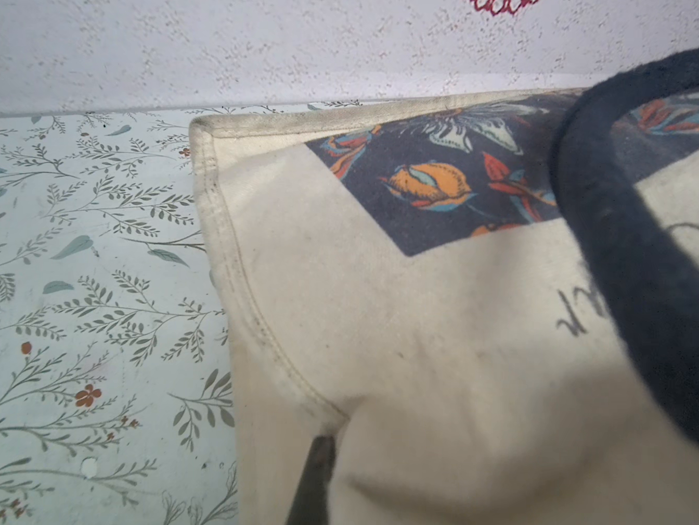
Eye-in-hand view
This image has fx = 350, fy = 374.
In terms of distance to the camera, which is greater: point column 250, row 84 or point column 478, row 433?
Answer:
I'd go with point column 250, row 84.
Does the camera see point column 180, row 15 at a greater distance than point column 31, row 336? (Y/N)
Answer:
Y
Distance of point column 334, row 287 from the lens?
Answer:
9.9 cm from the camera.
Kindly provide the distance between point column 250, row 84 and point column 478, row 433.
Answer:
Approximately 49.6 cm.
Tell me the distance from the camera to point column 516, row 336.
Answer:
Maybe 8.0 cm.
If I drew a straight line from point column 31, row 336 to point column 516, row 336, how long would it be?
Answer:
Around 31.9 cm, point to point.
What distance is point column 533, row 226 from the camera at?
Answer:
Approximately 10.0 cm.
